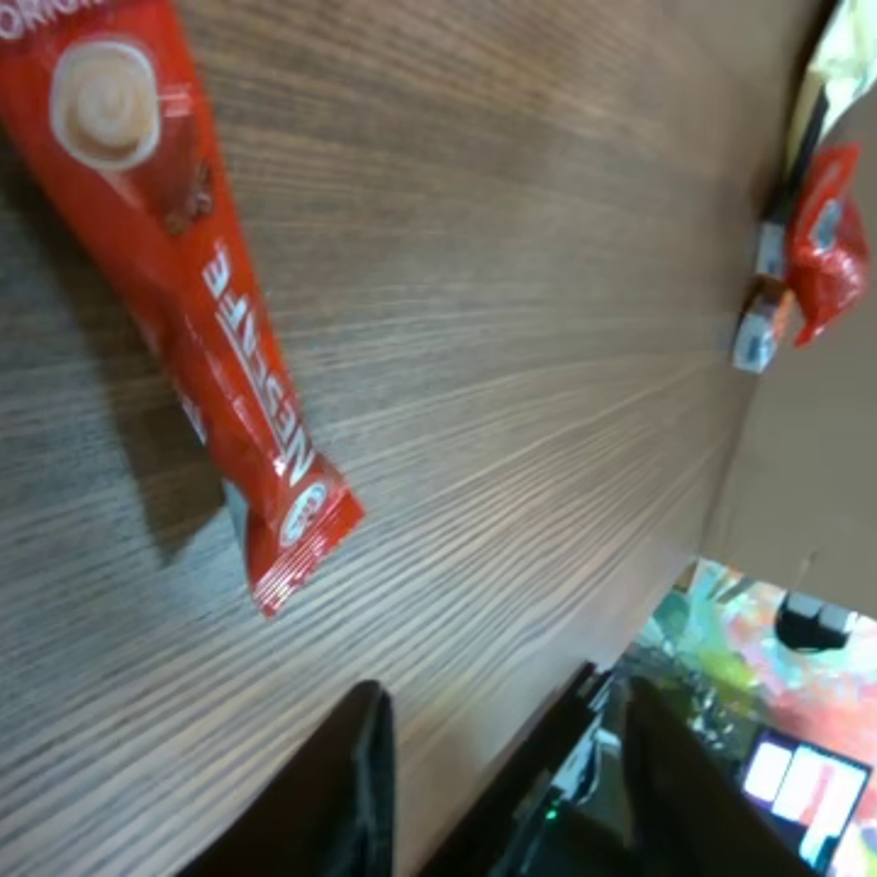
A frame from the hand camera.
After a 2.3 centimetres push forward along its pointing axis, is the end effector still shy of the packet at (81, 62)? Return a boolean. True
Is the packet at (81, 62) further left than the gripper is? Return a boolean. True
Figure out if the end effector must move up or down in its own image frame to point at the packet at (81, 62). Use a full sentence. Aiming the end effector at the packet at (81, 62) requires, in the camera image, a move up.
